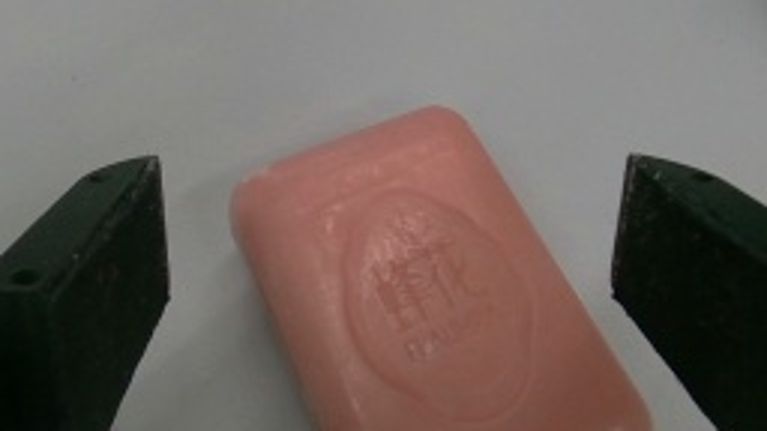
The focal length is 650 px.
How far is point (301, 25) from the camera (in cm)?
17.6
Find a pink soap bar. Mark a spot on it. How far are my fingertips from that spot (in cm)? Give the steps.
Where the fingertips would meet: pixel (379, 202), depth ≈ 11.4 cm
Pink soap bar: pixel (438, 306), depth ≈ 11.3 cm
Ahead = object depth - fingertip depth = 11.3 - 11.4 = -0.1 cm
Right of the fingertips ≈ 1.0 cm
Down from the fingertips ≈ 1.8 cm
Total distance = √(ahead² + right² + down²) = √((-0.1)² + 1.0² + 1.8²) = 2.1 cm
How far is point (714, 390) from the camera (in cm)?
7.9
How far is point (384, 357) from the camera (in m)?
0.11
